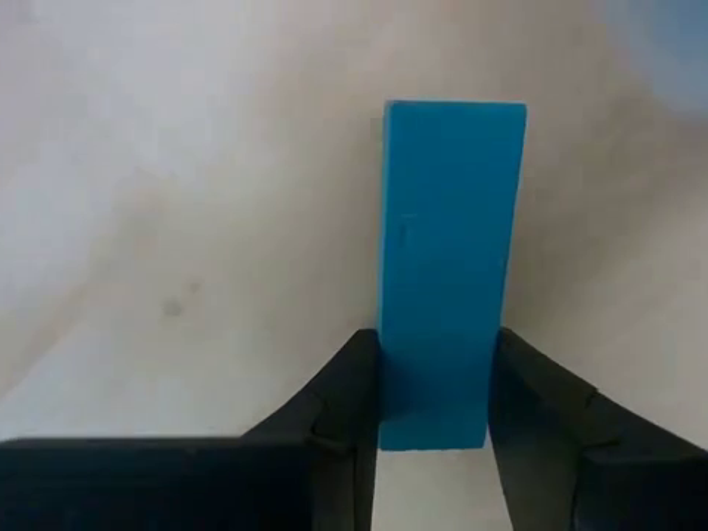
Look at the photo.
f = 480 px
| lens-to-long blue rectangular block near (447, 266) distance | 3.4 inches. |
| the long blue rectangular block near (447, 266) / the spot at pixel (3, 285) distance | 3.8 inches. |
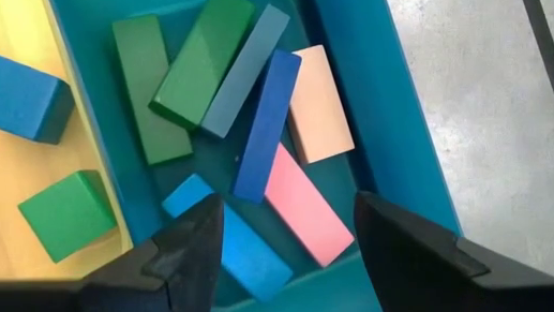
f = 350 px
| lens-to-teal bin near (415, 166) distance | 6.4 inches. |
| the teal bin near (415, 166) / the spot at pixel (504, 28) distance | 56.7 inches. |
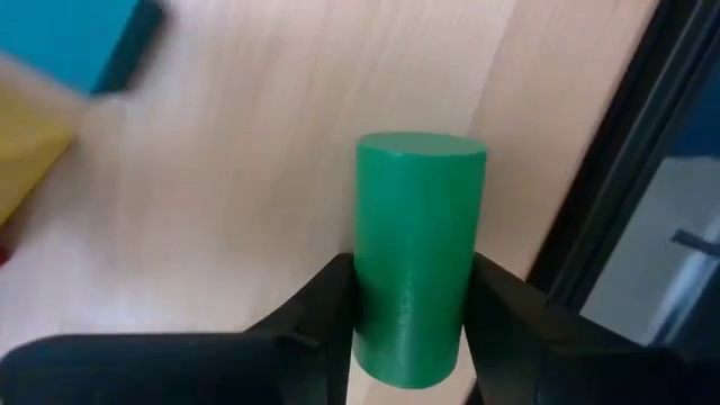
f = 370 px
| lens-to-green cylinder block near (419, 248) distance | 3.1 inches. |
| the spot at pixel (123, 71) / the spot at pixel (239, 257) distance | 2.0 inches. |
